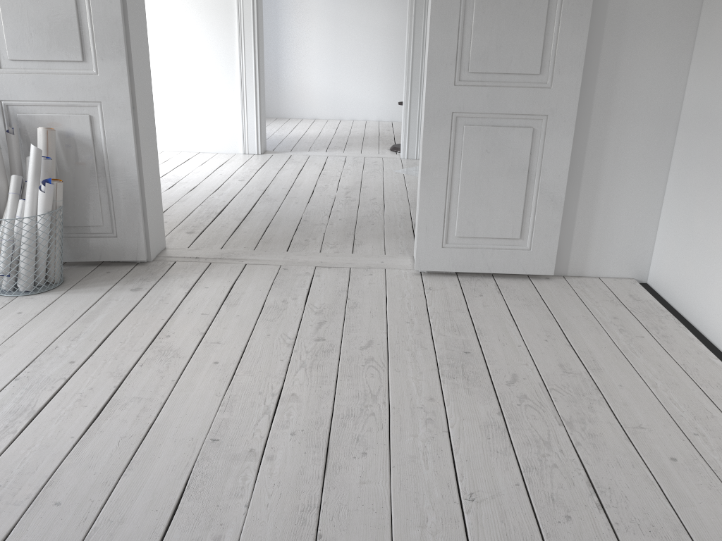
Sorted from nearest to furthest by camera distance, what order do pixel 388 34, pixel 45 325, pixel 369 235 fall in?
1. pixel 45 325
2. pixel 369 235
3. pixel 388 34

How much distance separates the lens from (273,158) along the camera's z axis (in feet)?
18.8

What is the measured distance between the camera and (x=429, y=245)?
9.71 ft

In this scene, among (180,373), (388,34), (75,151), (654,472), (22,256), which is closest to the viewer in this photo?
(654,472)

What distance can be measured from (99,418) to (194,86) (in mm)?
4500

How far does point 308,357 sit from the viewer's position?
87.2 inches

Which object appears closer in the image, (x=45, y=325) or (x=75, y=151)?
(x=45, y=325)

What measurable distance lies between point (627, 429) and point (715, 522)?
383 mm

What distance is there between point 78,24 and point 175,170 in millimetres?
2538

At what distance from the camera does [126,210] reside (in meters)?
2.94

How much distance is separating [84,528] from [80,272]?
1.75m

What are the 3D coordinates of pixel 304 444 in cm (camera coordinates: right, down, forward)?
(-16, 49, 174)

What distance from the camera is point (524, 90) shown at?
106 inches

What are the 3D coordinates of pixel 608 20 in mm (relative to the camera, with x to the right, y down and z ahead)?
(1050, -1056, 2656)

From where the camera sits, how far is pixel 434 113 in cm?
275

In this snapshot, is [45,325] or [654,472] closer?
[654,472]

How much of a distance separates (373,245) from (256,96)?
9.61 feet

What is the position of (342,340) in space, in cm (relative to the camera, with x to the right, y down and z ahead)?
(-7, 27, 235)

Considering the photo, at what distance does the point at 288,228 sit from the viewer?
3.69m

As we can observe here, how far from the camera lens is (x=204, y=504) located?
4.96 feet

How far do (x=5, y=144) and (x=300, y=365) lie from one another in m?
1.74

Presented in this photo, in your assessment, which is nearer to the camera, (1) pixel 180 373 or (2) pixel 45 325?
(1) pixel 180 373

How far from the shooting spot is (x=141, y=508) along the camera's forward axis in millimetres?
1495
